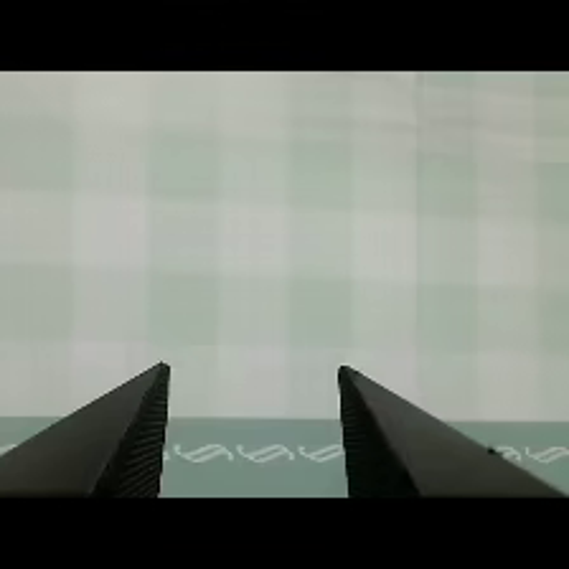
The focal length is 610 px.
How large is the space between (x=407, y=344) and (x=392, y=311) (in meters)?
0.021

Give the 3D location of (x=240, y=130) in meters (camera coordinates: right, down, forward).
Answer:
(-0.015, -0.095, 0.353)

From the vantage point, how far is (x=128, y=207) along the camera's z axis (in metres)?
0.341

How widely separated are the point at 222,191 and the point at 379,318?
0.386 feet

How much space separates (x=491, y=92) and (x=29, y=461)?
375 mm

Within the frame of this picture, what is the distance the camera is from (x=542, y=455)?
367 mm

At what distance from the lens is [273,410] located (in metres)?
0.346

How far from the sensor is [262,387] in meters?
0.346

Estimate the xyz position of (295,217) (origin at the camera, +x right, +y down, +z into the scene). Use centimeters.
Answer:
(1.8, -4.5, 35.4)

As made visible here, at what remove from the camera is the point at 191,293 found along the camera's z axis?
0.343 meters

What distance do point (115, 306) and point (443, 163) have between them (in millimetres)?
211

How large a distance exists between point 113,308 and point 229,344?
0.222ft

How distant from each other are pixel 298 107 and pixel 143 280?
136mm

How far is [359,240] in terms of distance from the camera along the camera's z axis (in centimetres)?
35.9

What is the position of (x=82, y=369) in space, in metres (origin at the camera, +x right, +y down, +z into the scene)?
(-0.099, 0.041, 0.332)

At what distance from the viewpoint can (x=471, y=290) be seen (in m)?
0.368

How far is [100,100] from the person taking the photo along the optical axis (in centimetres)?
34.2

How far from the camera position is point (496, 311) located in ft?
1.213
